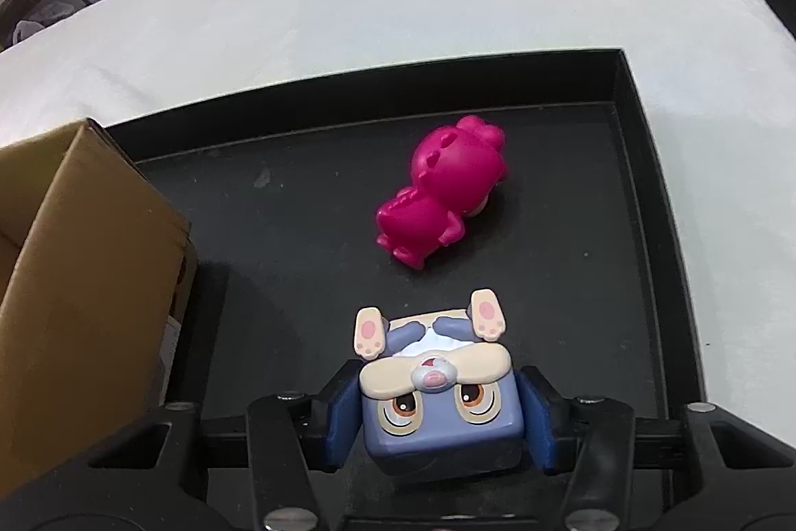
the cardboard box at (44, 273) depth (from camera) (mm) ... 131
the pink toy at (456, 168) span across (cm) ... 3.1
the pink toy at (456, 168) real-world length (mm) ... 64
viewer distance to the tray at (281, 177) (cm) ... 24.9
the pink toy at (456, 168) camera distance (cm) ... 18.9
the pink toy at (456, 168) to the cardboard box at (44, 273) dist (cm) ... 15.2
